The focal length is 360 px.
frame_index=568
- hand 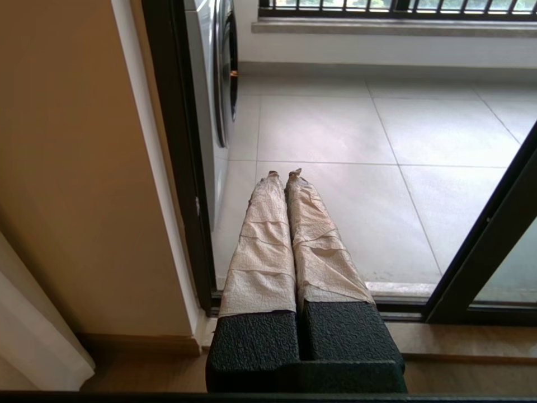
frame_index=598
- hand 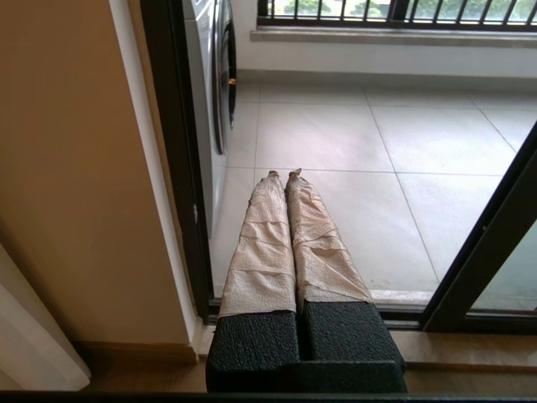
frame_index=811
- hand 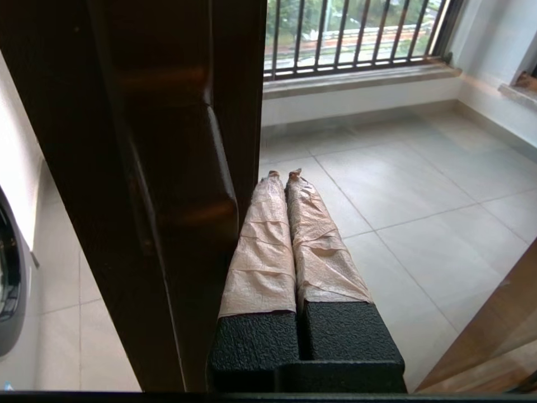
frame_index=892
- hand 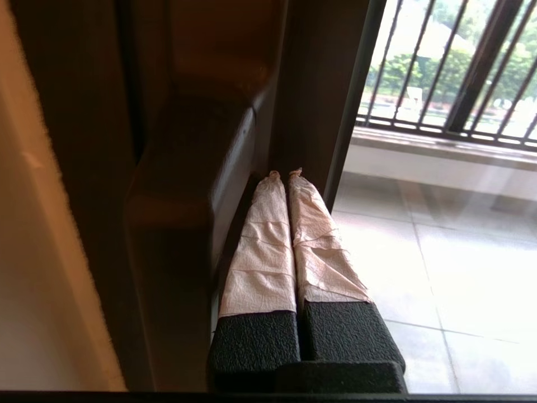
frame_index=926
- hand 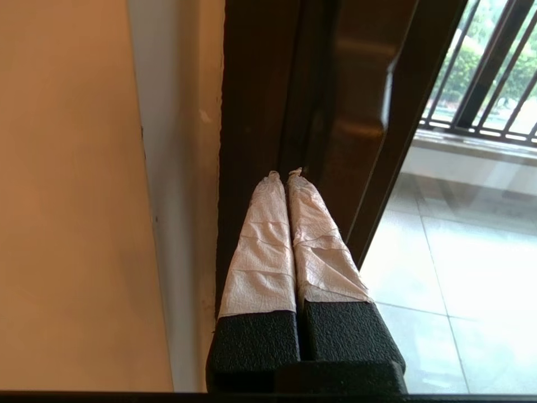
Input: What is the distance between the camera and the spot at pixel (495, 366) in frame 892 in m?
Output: 1.39 metres
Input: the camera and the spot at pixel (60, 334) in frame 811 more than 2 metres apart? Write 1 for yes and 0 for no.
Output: 0
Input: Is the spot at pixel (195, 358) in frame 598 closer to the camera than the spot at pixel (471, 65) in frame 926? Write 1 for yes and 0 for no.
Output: 1
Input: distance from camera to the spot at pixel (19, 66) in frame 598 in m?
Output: 0.50 metres
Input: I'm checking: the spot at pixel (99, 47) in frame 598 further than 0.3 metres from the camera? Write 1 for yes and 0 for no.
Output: 1
